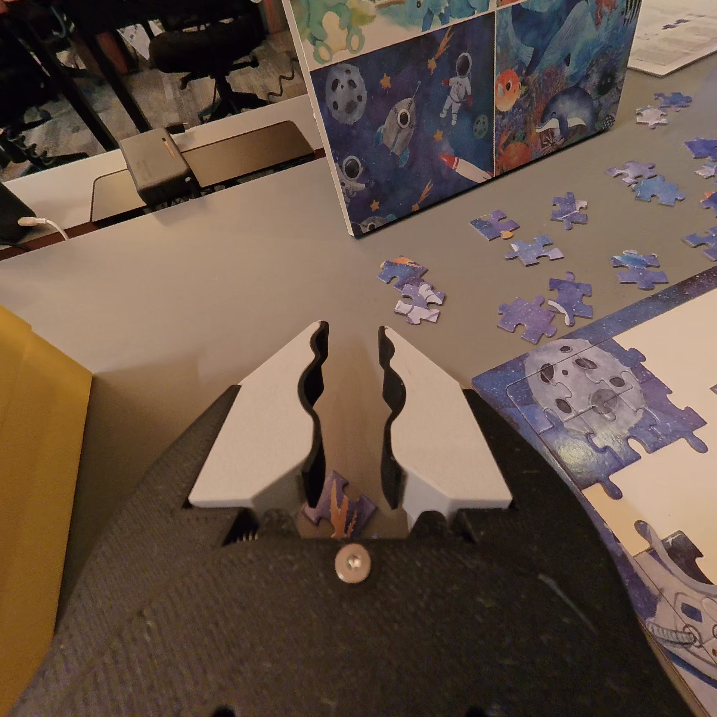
the bare grey counter at 217,295 camera range - 249mm
the yellow box at 35,446 or the picture box at 458,108 farther away - the picture box
measured distance the yellow box at 35,446 to the spot at 272,134 - 407mm
depth at the puzzle board at 605,407 - 172mm
the spot at 112,192 or the spot at 673,170 in front - the spot at 673,170
camera range to the spot at 170,5 - 1113mm
distance between the puzzle board at 605,407 and the spot at 673,170 - 260mm
camera-to-spot at 569,506 distance - 63mm
